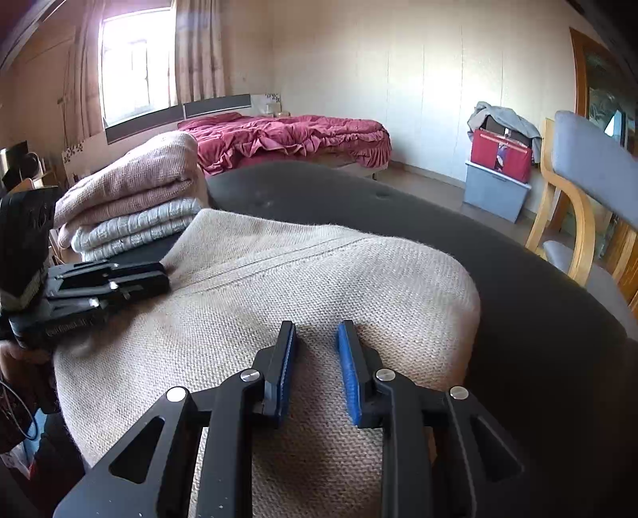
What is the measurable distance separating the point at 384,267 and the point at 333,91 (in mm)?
3025

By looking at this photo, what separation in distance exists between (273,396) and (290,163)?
579 mm

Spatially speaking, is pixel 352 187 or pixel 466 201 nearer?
pixel 352 187

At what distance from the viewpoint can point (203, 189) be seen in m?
0.333

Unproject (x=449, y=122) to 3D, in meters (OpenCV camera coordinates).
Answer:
(1.241, -1.324, 1.711)

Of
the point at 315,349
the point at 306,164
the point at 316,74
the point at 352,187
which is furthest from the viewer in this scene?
the point at 316,74

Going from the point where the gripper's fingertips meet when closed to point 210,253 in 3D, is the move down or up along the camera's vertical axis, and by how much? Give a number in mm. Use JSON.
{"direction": "up", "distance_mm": 49}

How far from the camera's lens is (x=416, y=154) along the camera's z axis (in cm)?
213.6

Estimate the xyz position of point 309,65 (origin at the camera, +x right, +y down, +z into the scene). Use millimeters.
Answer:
(-55, -2525, 2322)

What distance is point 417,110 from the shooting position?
6.148ft

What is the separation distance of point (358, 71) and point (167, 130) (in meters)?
2.164

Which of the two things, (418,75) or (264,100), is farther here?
(264,100)

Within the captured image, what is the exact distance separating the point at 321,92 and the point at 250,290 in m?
3.147

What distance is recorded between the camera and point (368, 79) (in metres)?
2.010

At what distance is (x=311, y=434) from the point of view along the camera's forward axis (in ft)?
0.270

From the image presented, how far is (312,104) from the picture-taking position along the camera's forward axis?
2636 mm

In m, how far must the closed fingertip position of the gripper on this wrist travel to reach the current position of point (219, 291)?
0.082

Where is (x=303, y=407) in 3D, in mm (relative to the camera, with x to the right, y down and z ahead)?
(-5, 59, 93)

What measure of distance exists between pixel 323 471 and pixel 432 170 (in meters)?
2.554

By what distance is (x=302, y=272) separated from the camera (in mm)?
167

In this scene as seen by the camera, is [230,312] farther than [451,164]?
No

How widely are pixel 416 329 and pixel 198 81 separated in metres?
3.218

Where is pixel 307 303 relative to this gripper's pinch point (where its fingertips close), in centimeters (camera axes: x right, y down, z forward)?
(-0.5, -1.6, 1.2)

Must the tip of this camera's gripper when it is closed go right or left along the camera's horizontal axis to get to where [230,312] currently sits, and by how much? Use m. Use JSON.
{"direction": "left", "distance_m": 0.053}

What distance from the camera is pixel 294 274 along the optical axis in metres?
0.168

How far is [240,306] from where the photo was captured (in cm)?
14.9

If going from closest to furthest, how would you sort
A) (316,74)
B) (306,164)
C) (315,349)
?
(315,349), (306,164), (316,74)
